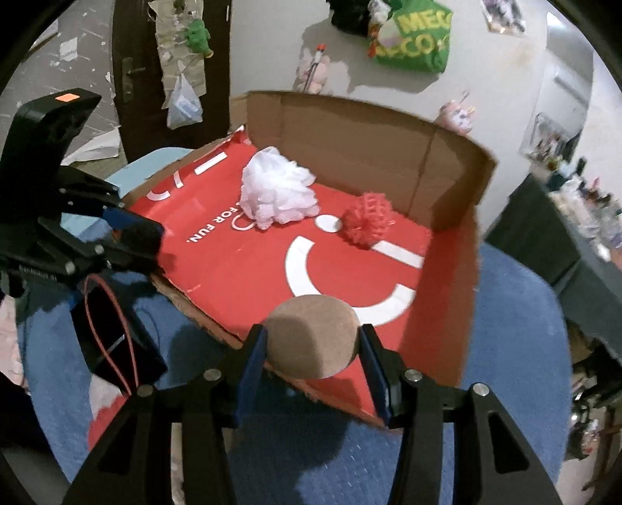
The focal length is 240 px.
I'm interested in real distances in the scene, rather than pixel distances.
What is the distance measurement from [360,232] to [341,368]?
16.4 centimetres

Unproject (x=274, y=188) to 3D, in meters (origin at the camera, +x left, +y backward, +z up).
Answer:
(0.038, -0.230, 0.082)

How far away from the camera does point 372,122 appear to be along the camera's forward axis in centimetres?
24.1

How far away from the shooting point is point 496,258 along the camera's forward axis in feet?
0.910

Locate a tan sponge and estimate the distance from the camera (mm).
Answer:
[313,336], 115 mm

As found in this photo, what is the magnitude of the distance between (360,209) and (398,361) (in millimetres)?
172

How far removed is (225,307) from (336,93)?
4.035ft

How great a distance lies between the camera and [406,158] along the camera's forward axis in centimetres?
24.9

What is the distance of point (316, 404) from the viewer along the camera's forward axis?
155mm

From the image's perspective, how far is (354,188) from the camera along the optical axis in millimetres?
317

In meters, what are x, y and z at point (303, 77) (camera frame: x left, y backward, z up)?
(0.039, -0.905, 0.960)

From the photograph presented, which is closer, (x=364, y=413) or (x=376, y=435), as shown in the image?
(x=364, y=413)

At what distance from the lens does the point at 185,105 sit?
889mm

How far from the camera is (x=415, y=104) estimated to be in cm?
82.6

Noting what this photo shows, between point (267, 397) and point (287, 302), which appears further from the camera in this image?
point (267, 397)

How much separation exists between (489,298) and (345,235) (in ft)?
0.641

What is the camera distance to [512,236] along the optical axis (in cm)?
76.7

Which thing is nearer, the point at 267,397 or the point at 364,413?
the point at 364,413
